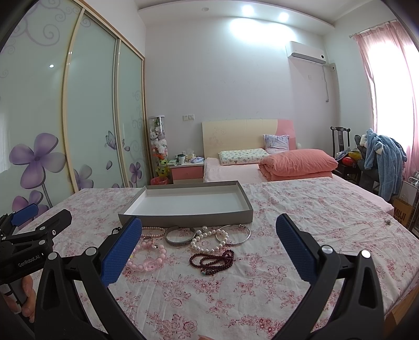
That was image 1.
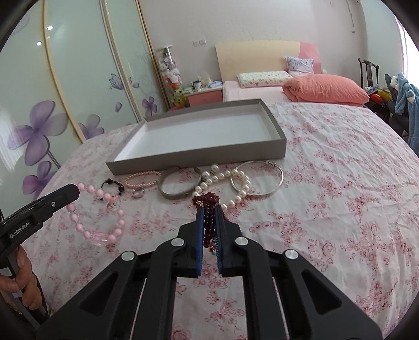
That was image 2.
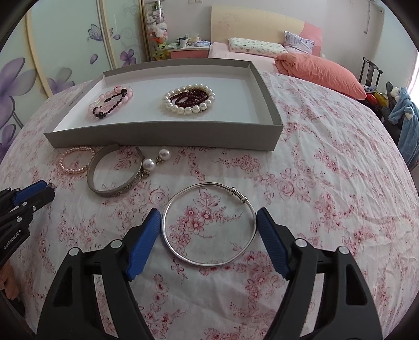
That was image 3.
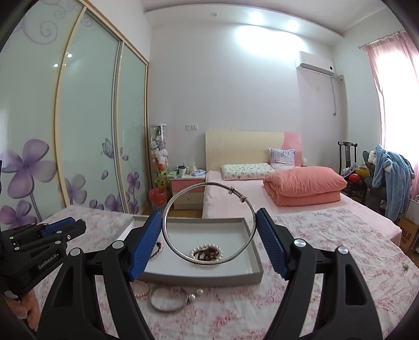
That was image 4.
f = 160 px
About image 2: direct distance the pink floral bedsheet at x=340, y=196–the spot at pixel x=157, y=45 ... 256.6 centimeters.
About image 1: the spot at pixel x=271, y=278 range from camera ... 19.2 centimeters.
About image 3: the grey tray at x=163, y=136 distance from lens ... 14.9 centimeters.
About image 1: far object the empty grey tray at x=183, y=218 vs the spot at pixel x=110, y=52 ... The spot at pixel x=110, y=52.
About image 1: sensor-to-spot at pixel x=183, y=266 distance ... 23.7 centimeters.
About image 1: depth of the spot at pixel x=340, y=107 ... 219.5 centimeters.
